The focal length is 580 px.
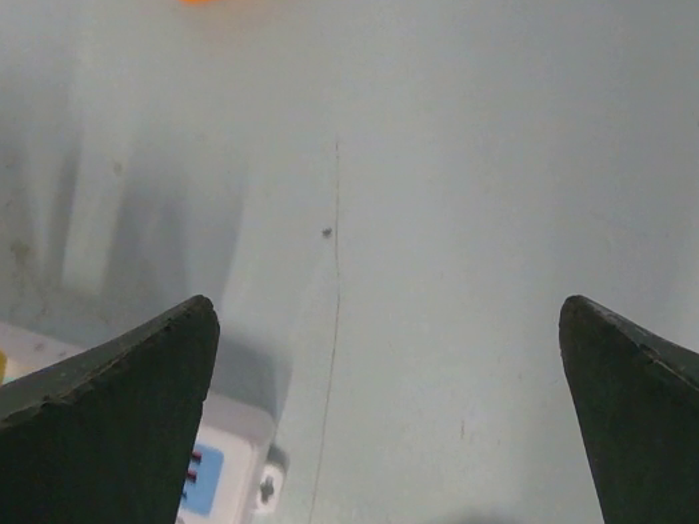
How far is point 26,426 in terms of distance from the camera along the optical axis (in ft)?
0.26

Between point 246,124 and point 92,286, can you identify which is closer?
point 246,124

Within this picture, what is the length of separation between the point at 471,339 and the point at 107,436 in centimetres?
19.9

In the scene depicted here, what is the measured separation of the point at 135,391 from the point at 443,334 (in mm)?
185

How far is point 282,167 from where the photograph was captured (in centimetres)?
27.4

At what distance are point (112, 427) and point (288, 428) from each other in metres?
0.20

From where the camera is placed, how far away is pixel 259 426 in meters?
0.28

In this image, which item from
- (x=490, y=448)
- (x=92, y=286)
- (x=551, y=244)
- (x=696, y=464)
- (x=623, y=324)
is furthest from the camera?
(x=92, y=286)

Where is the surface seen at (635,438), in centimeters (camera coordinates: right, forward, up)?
(5.1, 10.0, -3.1)

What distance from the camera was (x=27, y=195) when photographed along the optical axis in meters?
0.30

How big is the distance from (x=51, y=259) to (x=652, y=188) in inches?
11.60

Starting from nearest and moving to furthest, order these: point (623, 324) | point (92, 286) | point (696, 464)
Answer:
point (696, 464) < point (623, 324) < point (92, 286)

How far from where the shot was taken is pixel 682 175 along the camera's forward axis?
242 millimetres

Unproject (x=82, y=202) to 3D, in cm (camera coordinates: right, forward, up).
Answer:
(-13.4, 29.6, 3.0)

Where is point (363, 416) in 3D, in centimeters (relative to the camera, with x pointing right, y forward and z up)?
(0.7, 28.6, -7.6)

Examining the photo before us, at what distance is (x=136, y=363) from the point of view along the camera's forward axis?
0.11 m

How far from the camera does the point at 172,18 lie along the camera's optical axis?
0.894 ft

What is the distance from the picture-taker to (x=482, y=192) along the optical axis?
25.9 cm

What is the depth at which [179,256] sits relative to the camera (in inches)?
11.45

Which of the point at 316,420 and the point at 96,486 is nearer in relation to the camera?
the point at 96,486

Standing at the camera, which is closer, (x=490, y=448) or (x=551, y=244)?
(x=551, y=244)

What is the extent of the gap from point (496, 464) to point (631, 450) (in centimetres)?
18.8

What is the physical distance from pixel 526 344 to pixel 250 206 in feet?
0.48
